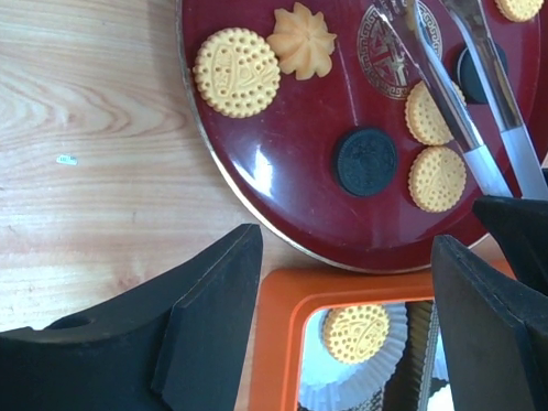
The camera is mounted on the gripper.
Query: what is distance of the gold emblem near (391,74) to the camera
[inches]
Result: The camera is 12.7 in from the gold emblem near (391,74).
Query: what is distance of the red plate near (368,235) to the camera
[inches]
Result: The camera is 13.1 in from the red plate near (368,235).
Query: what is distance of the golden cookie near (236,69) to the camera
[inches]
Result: The camera is 10.3 in from the golden cookie near (236,69).
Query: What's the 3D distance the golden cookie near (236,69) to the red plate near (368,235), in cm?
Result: 14.3 cm or so.
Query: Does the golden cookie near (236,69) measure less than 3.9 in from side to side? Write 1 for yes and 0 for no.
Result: 1
